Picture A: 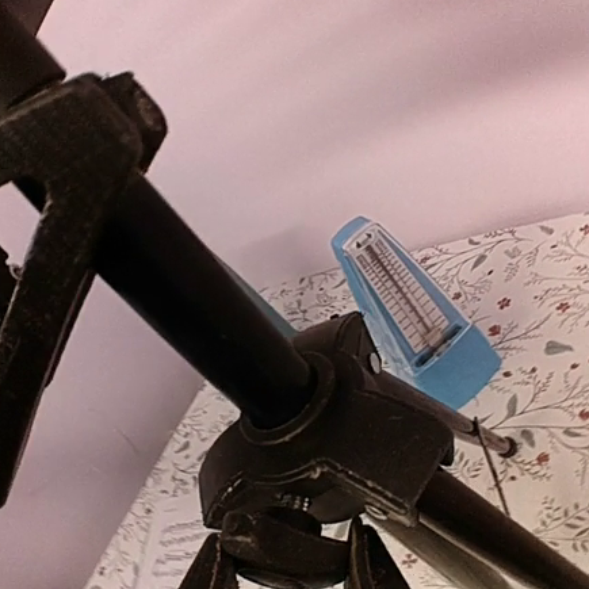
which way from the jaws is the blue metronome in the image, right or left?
right
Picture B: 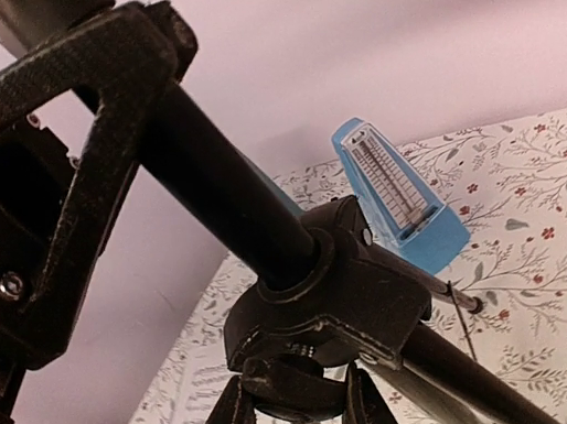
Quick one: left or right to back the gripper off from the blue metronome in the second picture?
left
